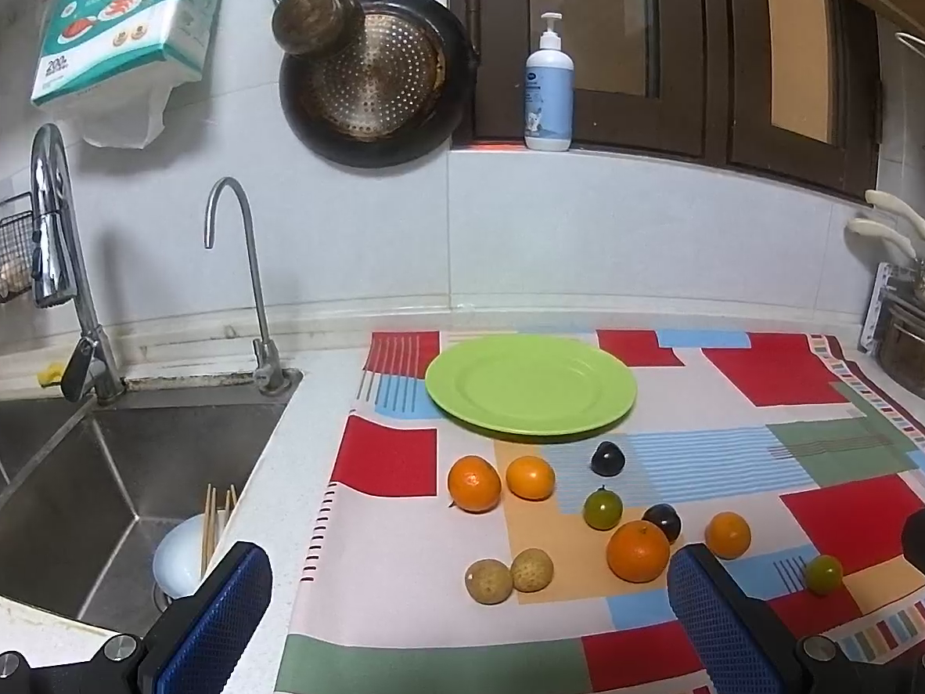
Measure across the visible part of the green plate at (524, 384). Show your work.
Physical size ~ 21.3 cm
Edges: (425, 379), (636, 391)
Size in pixels = sqrt((636 - 425)**2 + (391 - 379)**2) = 211 px
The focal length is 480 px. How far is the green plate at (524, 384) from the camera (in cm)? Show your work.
Distance from the camera = focal length * physical size / size in pixels = 480 * 21.3 / 211 = 48.5 cm
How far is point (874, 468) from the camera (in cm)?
36.2
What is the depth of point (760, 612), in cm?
7.3
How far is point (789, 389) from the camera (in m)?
0.504
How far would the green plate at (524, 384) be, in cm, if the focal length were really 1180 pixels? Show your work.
Distance from the camera = focal length * physical size / size in pixels = 1180 * 21.3 / 211 = 119.1 cm
